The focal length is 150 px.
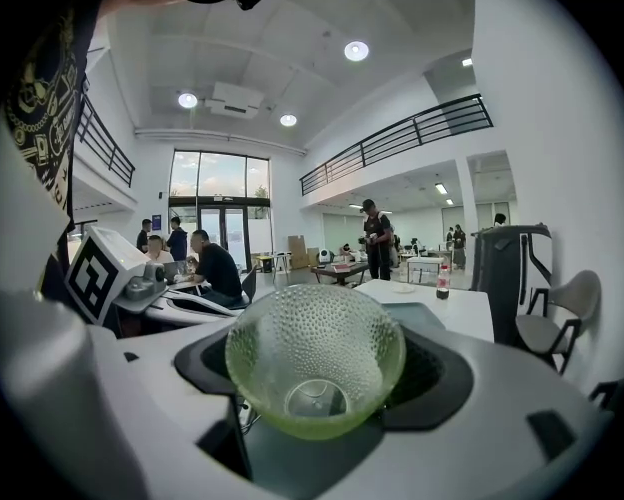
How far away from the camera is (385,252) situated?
83.20 inches

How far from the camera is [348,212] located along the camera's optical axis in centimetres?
686.7

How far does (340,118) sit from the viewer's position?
3.959 m

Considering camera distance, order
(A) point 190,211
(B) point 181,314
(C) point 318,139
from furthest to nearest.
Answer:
(C) point 318,139, (A) point 190,211, (B) point 181,314

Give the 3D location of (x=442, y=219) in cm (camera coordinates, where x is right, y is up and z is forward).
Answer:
(500.2, 116.9, 466.0)

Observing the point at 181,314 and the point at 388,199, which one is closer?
the point at 181,314

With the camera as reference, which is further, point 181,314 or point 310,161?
point 310,161

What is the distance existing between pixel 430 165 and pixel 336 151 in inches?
118.58

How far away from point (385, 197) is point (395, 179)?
1839 millimetres

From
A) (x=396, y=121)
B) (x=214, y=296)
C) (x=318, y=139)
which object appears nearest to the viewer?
(x=214, y=296)

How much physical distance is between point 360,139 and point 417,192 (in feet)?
7.977

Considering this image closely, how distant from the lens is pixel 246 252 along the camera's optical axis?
5294 mm

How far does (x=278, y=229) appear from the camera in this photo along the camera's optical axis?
567.2cm

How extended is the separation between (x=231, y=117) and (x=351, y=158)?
435.2 cm

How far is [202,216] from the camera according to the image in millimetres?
4446

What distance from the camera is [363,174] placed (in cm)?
352.4

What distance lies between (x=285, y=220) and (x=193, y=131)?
14.854ft

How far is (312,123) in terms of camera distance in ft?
14.514

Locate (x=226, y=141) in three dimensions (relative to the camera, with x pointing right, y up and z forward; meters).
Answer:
(-3.100, 3.902, 4.356)

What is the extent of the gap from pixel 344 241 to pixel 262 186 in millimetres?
4453

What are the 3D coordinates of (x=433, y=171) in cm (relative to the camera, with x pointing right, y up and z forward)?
(270.2, 175.5, 259.1)

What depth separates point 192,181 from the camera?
4124 mm
